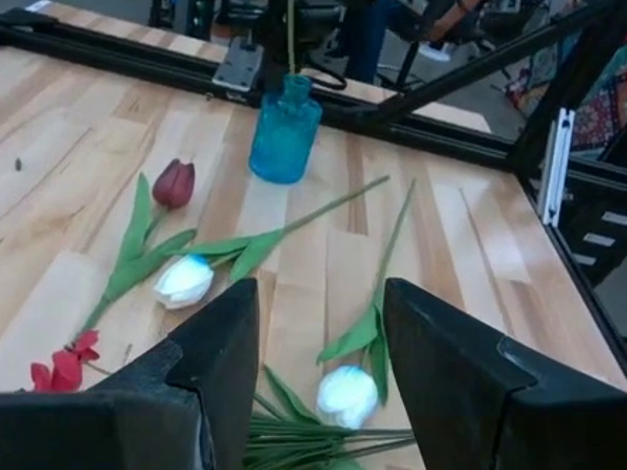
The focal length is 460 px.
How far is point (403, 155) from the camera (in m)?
0.620
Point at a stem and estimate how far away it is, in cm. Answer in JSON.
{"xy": [349, 196], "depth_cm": 51.4}
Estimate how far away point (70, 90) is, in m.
0.554
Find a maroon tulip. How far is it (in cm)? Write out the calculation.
Pixel: (172, 189)
Opposite edges: (166, 207), (181, 164)
Span in the image = √((181 - 166)² + (207 - 164)²) = 46 px
Real span ≈ 4.1 cm
Distance from the camera = focal length · real span / span in the image = 460 · 4.1 / 46 = 41.0 cm
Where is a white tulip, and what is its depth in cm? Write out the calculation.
Pixel: (349, 396)
Opposite edges: (341, 425), (354, 367)
Span in the image = √((354 - 341)² + (425 - 367)²) = 59 px
Real span ≈ 4.0 cm
Distance from the camera = focal length · real span / span in the image = 460 · 4.0 / 59 = 31.2 cm
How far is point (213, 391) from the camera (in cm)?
6.3
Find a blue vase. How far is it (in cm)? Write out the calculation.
Pixel: (290, 111)
Opposite edges: (273, 182), (299, 76)
Span in the image = √((299 - 273)² + (182 - 76)²) = 109 px
Real span ≈ 11.3 cm
Distance from the camera = focal length · real span / span in the image = 460 · 11.3 / 109 = 47.7 cm
